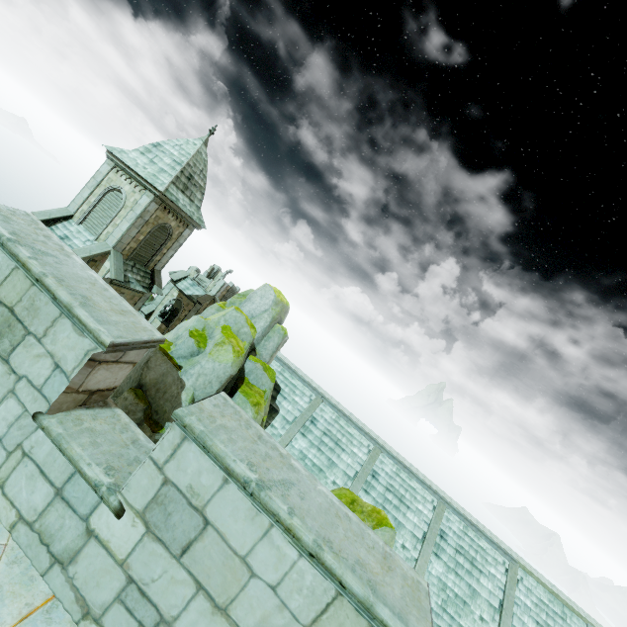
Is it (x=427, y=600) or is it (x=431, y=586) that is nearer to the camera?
(x=427, y=600)

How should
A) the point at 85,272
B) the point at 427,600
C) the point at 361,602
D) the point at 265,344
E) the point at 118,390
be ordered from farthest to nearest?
the point at 265,344 > the point at 118,390 > the point at 85,272 > the point at 427,600 > the point at 361,602

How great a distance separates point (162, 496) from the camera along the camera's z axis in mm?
2385

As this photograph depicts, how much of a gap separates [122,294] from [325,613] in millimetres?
24707

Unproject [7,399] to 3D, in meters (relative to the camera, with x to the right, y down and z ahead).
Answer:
(-2.65, 0.74, 2.72)

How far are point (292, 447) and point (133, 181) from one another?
2146 centimetres

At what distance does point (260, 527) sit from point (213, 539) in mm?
373

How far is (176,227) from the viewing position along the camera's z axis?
2374 cm

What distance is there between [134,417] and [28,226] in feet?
35.1

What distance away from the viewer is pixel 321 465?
2314 cm

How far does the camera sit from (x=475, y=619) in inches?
785

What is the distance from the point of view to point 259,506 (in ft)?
7.59

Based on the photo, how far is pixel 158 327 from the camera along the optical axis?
34.3m

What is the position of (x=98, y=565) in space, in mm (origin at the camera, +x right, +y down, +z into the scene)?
(-1631, 1909, 2381)

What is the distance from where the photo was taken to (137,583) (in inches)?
91.0

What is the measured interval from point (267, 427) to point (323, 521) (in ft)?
74.4

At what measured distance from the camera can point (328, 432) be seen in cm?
2482

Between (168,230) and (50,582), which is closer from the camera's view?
(50,582)

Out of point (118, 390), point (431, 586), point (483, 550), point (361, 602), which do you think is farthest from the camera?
point (483, 550)

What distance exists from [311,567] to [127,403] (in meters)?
12.2

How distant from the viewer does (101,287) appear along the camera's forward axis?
3.31 metres

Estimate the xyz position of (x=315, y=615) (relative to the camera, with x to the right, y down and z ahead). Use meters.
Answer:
(0.01, 2.03, 2.12)

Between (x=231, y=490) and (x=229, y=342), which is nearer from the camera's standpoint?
(x=231, y=490)
